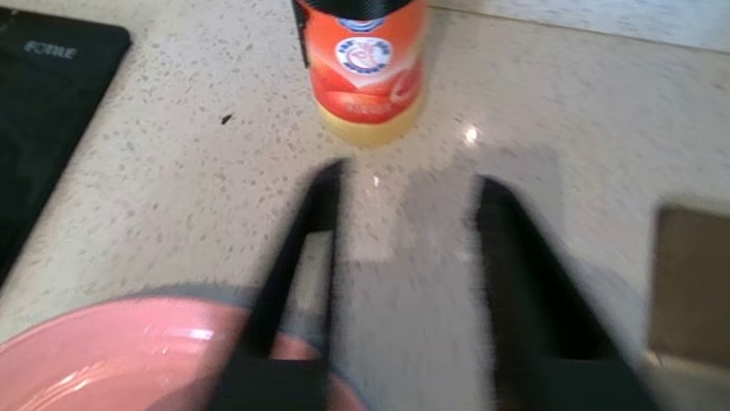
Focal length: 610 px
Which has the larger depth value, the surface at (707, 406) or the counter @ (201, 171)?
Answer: The counter @ (201, 171)
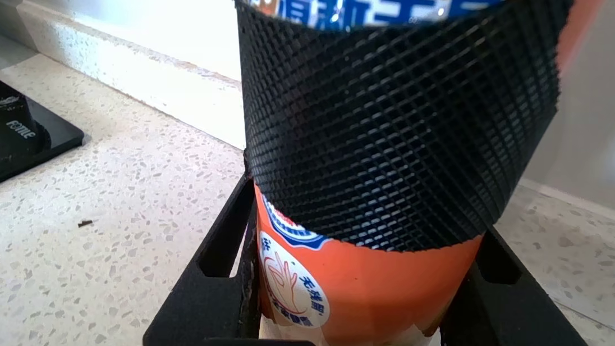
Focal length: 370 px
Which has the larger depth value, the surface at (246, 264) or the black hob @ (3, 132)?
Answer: The black hob @ (3, 132)
